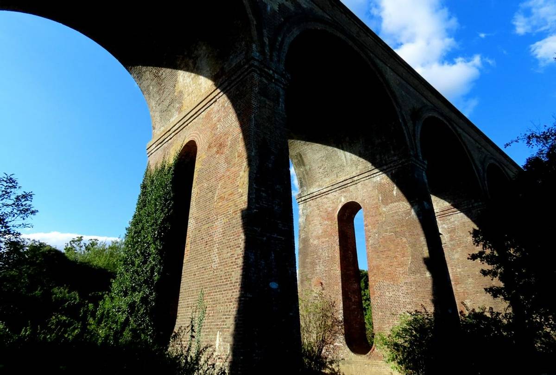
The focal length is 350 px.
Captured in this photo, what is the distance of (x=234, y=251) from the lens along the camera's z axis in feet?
20.5

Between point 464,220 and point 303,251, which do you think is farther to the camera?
point 464,220

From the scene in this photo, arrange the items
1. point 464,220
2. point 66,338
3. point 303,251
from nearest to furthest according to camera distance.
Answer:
point 66,338 < point 303,251 < point 464,220

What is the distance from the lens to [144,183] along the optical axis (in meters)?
10.3

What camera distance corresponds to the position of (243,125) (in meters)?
7.38

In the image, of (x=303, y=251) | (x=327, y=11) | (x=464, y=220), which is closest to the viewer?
(x=327, y=11)

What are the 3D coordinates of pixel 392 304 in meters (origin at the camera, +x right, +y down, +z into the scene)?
(3.68, 3.76, 11.14)

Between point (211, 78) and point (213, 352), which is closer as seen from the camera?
point (213, 352)

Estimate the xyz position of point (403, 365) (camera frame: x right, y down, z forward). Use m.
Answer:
(3.26, 4.63, 9.02)

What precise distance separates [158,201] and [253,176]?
375 centimetres

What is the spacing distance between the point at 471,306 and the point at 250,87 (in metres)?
14.6

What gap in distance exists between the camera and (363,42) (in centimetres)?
1204

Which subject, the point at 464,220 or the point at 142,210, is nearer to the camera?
the point at 142,210

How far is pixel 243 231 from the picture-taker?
6.19 meters

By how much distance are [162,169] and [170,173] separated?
52 centimetres

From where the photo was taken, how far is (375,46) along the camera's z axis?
12695 millimetres

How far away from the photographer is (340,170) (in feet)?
46.2

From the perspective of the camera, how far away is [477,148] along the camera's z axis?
699 inches

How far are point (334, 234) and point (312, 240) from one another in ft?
3.36

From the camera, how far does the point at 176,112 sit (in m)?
10.7

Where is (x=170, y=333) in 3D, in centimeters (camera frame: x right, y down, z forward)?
(-253, 344, 820)

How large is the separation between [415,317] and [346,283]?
3116 mm

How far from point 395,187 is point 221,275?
7.89 metres
